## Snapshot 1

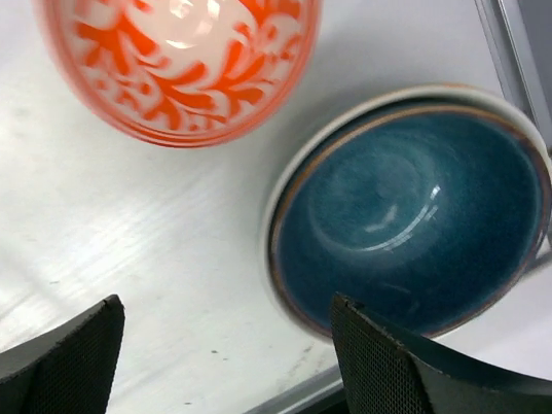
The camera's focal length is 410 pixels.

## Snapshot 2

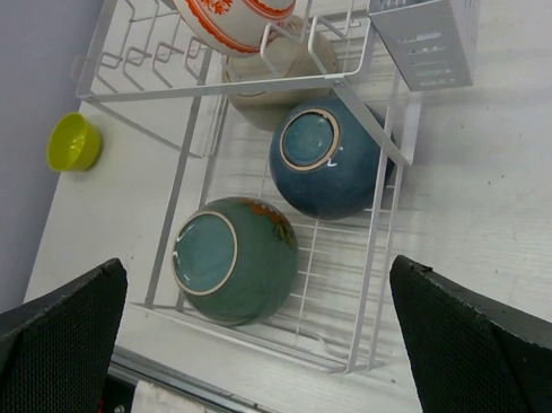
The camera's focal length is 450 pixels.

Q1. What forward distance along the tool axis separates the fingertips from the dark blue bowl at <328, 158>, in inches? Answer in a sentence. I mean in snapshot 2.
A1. Along the tool axis, the dark blue bowl at <328, 158> sits beyond the tool tip by 9.1 inches.

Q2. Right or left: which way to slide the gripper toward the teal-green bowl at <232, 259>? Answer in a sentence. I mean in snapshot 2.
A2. To reach the teal-green bowl at <232, 259>, the hand has to go left.

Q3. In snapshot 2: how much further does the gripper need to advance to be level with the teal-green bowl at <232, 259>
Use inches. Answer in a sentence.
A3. Depth-wise, along the approach, the teal-green bowl at <232, 259> lies in front of the fingers by 6.6 inches.

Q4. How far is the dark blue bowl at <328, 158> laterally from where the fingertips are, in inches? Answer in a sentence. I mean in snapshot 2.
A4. The side offset from the fingertips to the dark blue bowl at <328, 158> works out to 2.5 inches right.

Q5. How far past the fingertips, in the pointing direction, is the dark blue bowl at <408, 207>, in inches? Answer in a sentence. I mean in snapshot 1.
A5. Along where the gripper points, the separation between its tips and the dark blue bowl at <408, 207> is 4.1 inches.

